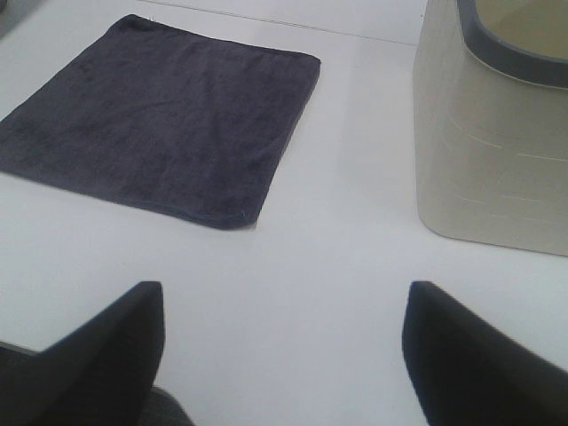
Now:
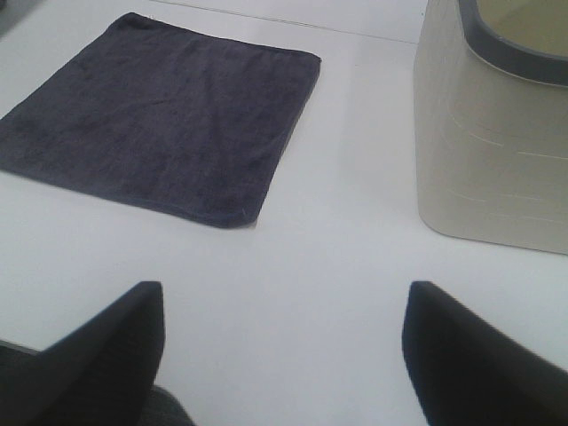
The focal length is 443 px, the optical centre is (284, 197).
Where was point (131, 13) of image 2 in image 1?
[132, 15]
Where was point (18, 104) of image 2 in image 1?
[18, 105]
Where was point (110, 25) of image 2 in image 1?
[110, 27]
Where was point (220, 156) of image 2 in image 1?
[220, 158]
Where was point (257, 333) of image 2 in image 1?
[257, 334]
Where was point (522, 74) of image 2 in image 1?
[520, 76]
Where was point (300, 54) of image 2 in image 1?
[300, 56]
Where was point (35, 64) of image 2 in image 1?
[36, 65]
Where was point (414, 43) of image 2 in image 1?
[414, 45]
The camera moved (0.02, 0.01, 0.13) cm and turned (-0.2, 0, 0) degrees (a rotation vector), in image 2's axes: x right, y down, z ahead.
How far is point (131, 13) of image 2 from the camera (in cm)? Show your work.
Match in image 1: (132, 15)
Lens distortion: small
Corrected for the turn = (132, 15) rotated by (0.2, 0, 0) degrees = (132, 13)
Parallax in x = 132 − 131 = 1 px, too small to triangulate
Depth ≈ 68.5 cm
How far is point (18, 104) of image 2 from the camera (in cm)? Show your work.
Match in image 1: (18, 105)
Lens distortion: small
Corrected for the turn = (18, 105) rotated by (0.2, 0, 0) degrees = (18, 103)
Parallax in y = 103 − 104 = -1 px, too small to triangulate
Depth ≈ 55.5 cm
